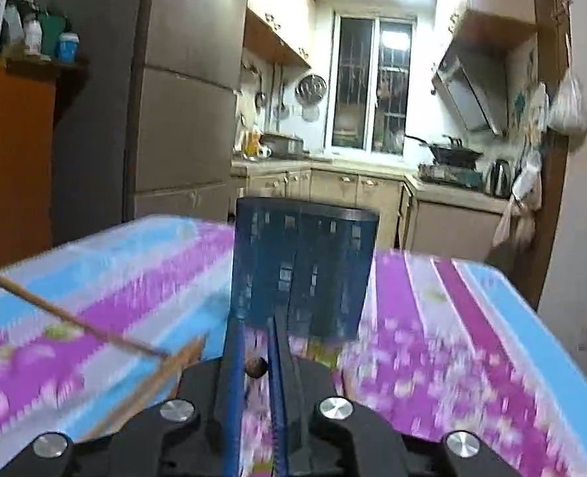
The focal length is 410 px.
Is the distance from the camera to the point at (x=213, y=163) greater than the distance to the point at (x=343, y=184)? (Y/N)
N
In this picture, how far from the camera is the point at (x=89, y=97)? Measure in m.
About 1.033 m
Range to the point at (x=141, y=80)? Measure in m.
About 0.964 m
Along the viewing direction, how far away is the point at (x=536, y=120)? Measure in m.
About 1.410 m
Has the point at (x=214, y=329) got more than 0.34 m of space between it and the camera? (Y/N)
Y
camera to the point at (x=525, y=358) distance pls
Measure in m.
About 0.413 m
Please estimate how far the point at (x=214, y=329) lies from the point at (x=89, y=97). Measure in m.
About 0.940 m
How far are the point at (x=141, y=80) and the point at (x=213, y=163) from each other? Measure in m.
About 0.468 m
